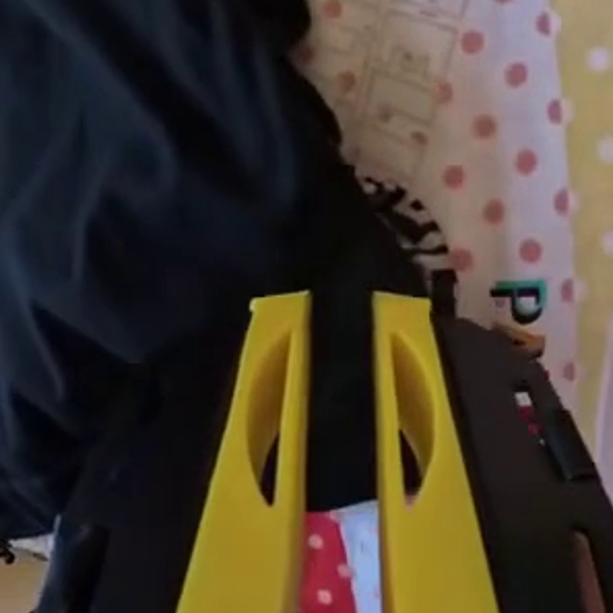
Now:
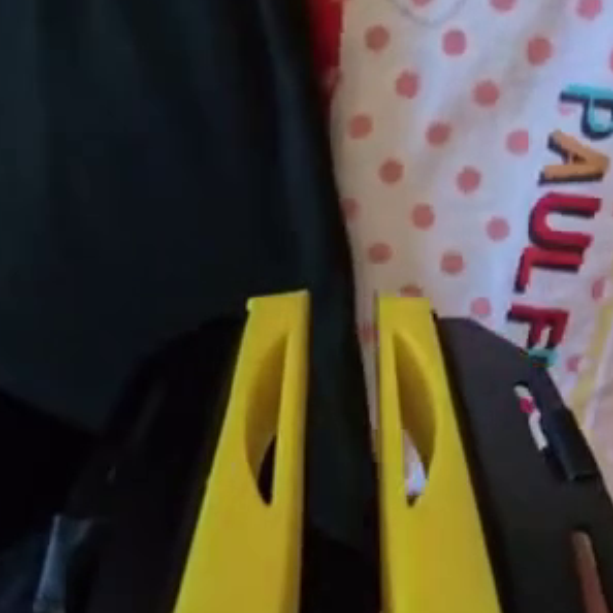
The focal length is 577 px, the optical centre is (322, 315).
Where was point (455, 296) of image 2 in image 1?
hidden
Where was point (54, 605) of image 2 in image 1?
on the gripper
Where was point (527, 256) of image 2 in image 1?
hidden
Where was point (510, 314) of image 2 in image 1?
hidden
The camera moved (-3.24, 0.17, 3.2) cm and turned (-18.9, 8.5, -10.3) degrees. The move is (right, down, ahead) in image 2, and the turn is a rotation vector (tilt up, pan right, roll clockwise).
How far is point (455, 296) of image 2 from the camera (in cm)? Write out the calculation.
In image 1: hidden, so can't triangulate
Estimated depth ≈ 18.3 cm
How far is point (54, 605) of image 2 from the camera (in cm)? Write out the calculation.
In image 1: it moves with the camera, so can't triangulate
Estimated depth ≈ 6.4 cm
